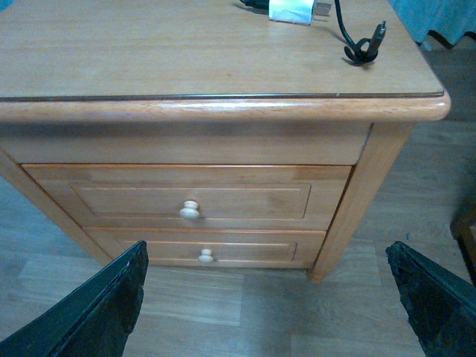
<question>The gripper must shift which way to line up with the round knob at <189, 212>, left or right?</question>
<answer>Left, no doubt.</answer>
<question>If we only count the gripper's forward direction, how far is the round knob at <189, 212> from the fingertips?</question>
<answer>218 millimeters forward.</answer>
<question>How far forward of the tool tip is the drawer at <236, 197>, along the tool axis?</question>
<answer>The drawer at <236, 197> is 230 millimeters ahead.</answer>
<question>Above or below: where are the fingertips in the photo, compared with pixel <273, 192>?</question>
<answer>In the photo, the fingertips are below pixel <273, 192>.</answer>
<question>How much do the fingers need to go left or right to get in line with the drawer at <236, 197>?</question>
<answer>Probably 11 millimeters left.</answer>
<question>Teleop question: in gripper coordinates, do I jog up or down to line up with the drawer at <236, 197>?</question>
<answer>You'd move down.</answer>
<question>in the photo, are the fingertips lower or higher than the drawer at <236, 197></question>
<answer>In the photo, the fingertips appear lower than the drawer at <236, 197>.</answer>
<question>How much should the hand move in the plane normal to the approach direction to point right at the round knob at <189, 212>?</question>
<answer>Go 68 millimeters left and 143 millimeters down.</answer>
